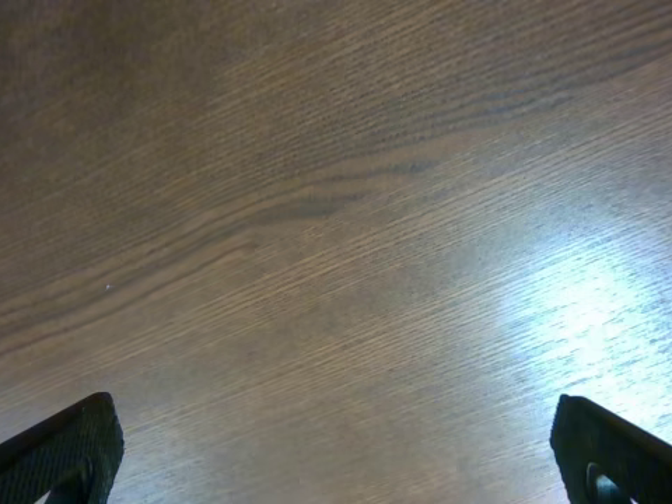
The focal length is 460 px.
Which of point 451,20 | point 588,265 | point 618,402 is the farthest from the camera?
point 618,402

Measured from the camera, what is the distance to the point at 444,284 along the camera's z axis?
24.5 centimetres

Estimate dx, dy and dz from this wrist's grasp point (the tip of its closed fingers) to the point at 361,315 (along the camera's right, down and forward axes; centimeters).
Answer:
(1.4, 0.0, 15.5)

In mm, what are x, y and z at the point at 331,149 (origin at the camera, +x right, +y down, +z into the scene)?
(-2, -51, 226)

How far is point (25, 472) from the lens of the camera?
6.7 cm

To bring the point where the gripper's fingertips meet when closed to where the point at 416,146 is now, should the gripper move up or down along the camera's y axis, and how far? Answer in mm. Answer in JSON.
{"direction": "up", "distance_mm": 87}

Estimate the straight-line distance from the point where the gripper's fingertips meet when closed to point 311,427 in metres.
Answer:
0.188

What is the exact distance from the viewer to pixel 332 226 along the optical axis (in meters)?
0.236

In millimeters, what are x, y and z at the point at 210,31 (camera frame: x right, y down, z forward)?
(-59, -103, 211)

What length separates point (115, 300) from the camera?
0.814 ft

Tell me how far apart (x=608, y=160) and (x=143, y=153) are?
0.234 metres

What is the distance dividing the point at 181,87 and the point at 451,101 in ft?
0.429

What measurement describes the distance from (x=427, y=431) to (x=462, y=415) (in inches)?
0.91

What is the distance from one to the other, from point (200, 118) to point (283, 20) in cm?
6.1

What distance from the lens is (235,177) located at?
23.0 centimetres

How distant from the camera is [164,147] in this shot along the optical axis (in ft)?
0.741

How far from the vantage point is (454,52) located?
8.40 inches

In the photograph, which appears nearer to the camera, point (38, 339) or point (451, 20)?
point (451, 20)

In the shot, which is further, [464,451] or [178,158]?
[464,451]

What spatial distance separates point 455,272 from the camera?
0.243 meters

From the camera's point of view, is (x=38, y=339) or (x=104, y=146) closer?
(x=104, y=146)

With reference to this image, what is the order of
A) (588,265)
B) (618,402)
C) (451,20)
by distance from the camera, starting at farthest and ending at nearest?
(618,402) → (588,265) → (451,20)

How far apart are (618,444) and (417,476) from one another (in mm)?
230

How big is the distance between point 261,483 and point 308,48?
251 mm

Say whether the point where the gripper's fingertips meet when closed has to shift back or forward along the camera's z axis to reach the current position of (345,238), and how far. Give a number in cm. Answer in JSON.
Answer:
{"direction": "forward", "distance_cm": 14.3}

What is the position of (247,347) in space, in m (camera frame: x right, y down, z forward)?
(-0.050, 0.054, 0.255)

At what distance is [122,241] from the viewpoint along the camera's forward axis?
0.239m
